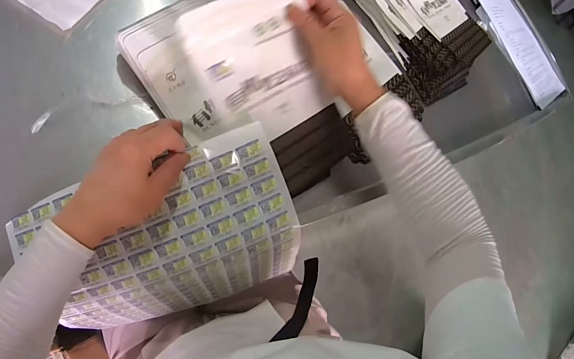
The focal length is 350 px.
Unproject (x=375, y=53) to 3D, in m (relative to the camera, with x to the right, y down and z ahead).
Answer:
(0.139, -0.182, 0.488)

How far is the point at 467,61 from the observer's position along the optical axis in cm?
50.2

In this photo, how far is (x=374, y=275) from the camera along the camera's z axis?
4.002 feet

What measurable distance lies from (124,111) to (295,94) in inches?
7.78

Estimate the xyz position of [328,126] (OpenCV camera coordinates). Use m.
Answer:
(0.048, -0.059, 0.395)

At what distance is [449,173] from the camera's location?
0.329 m

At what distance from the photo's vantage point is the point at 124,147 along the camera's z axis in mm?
266

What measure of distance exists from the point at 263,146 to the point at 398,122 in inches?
5.39

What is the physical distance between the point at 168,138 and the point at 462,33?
535 mm

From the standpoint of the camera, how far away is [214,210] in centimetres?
33.8

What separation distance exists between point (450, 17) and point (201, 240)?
55.1cm

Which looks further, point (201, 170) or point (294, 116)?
point (294, 116)

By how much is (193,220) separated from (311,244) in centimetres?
88.2

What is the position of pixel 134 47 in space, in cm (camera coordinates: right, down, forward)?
(-16.6, -14.5, 33.9)

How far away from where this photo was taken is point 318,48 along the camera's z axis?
0.339m

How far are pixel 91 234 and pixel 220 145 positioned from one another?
14.7cm

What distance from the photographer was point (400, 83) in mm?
484

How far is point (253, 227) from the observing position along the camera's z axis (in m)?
0.348

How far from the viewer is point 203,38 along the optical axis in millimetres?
304

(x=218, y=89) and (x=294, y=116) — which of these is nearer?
(x=218, y=89)
